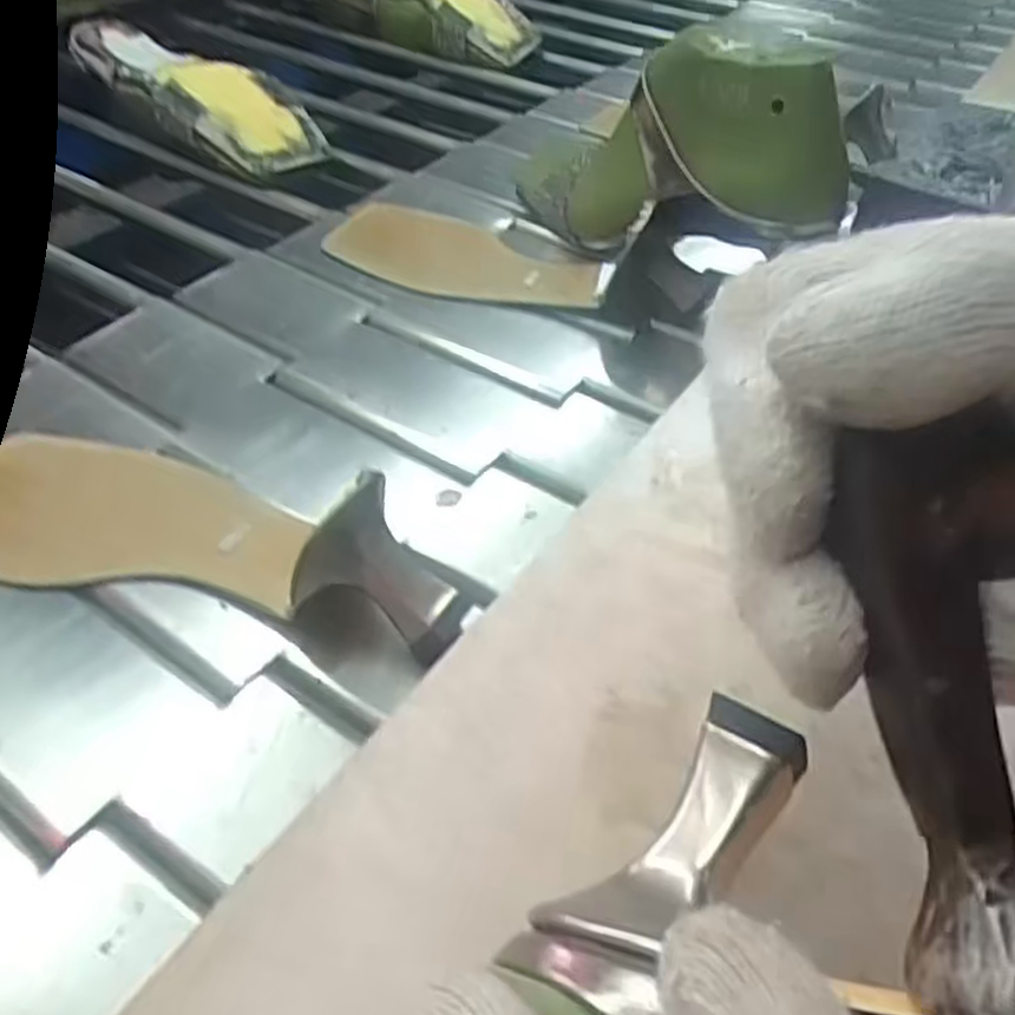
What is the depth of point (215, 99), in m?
0.596
